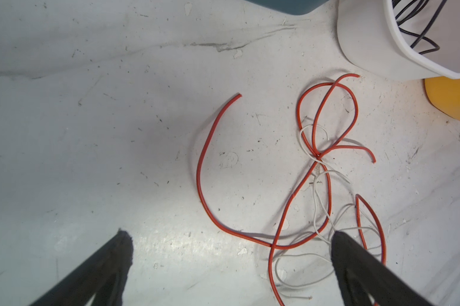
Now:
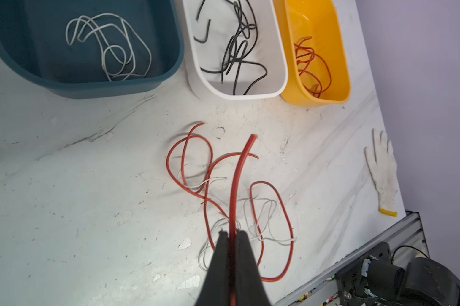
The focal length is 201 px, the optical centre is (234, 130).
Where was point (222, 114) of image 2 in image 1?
[358, 83]
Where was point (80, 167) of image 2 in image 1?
[200, 77]
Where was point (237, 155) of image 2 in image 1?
[361, 143]
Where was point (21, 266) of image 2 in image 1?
[113, 168]
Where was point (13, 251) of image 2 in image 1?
[109, 146]
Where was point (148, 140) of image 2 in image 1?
[275, 77]
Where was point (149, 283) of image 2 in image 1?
[234, 254]
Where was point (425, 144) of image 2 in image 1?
out of view
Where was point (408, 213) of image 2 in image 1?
out of view
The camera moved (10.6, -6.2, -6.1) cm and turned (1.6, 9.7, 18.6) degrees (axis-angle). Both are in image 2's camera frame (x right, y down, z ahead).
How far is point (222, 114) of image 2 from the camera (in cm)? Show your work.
In image 1: (358, 83)
Lens distortion: small
With the camera's turn undone = (358, 83) rotated by (-1.6, -9.7, -18.6) degrees = (297, 63)
Disparity in x = 297 - 222 = 75 px
Pixels from centre = 297 - 234 = 63 px
Depth = (focal length · move right - pixels from centre · move ahead) / disparity = (201 · 10.6 - 63 · (-6.1)) / 75 = (2130.6 - (-384.3)) / 75 = 2514.9 / 75 = 33.5 cm
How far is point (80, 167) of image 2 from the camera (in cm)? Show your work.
In image 1: (200, 77)
Lens distortion: small
With the camera's turn undone = (200, 77) rotated by (-1.6, -9.7, -18.6) degrees = (149, 100)
Disparity in x = 149 - 80 = 69 px
Pixels from centre = 149 - 234 = -85 px
Depth = (focal length · move right - pixels from centre · move ahead) / disparity = (201 · 10.6 - (-85) · (-6.1)) / 69 = (2130.6 - 518.5) / 69 = 1612.1 / 69 = 23.4 cm
